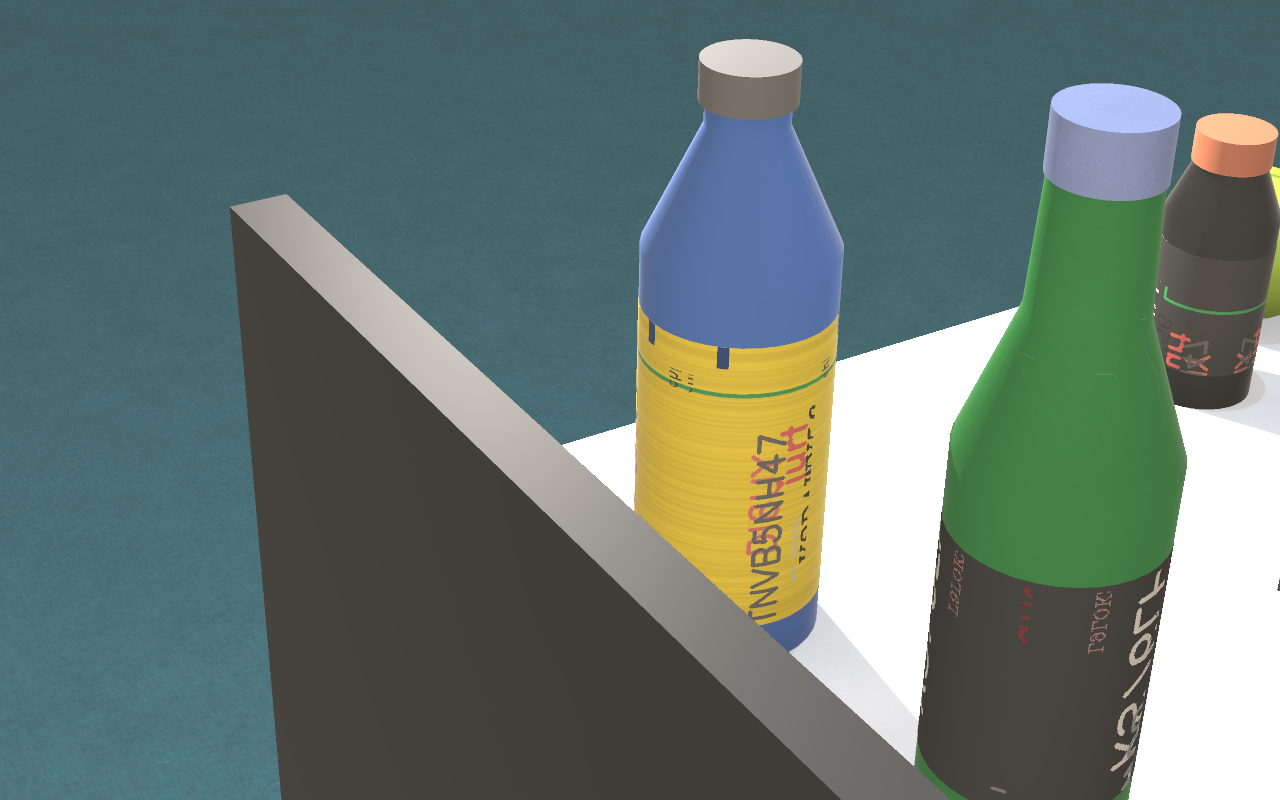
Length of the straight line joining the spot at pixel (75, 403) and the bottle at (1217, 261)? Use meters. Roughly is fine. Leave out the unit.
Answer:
2.0
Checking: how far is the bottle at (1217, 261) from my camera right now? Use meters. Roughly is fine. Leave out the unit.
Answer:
0.8
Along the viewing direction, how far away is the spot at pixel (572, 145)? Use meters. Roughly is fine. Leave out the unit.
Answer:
3.3
